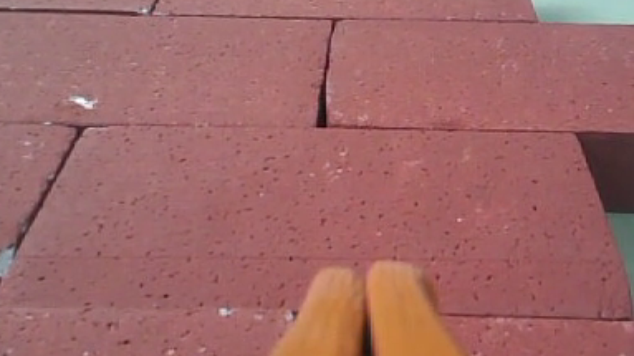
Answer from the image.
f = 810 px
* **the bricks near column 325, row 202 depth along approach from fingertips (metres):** 0.212
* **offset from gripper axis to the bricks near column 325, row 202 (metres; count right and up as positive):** [-0.018, -0.087]
